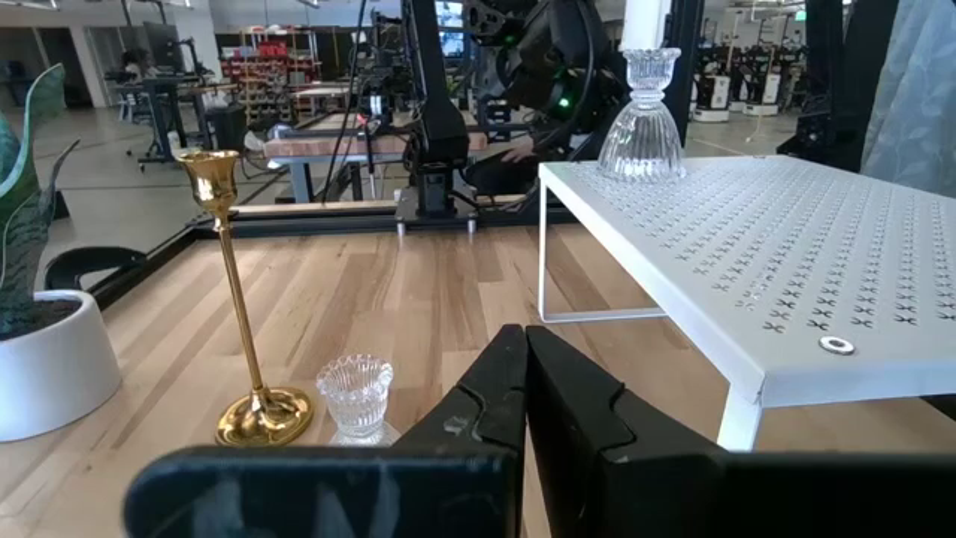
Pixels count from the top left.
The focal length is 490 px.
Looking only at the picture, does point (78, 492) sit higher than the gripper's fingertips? No
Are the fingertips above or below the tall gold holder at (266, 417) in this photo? Above
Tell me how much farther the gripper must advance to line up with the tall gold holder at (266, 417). 18.9 cm
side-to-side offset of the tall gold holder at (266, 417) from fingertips Left 16.3 cm
